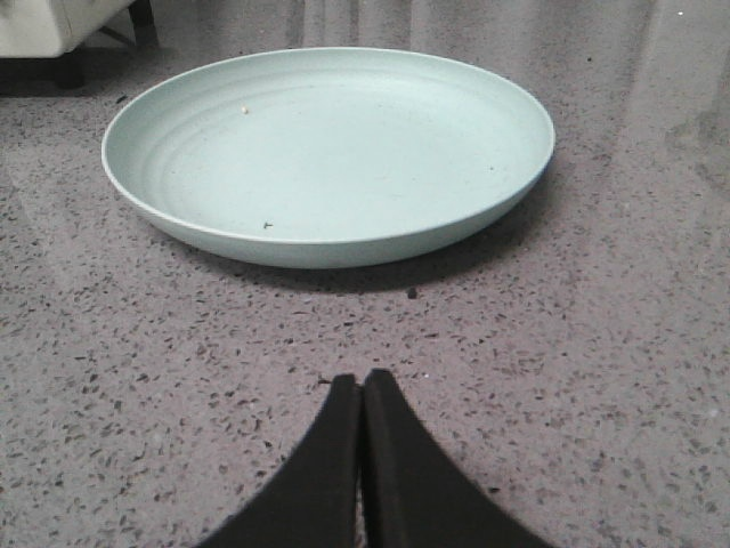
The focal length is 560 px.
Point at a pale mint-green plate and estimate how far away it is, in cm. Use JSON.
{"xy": [325, 150], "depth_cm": 28.6}
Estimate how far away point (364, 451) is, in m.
0.090
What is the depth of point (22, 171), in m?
0.278
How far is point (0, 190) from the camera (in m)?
0.264
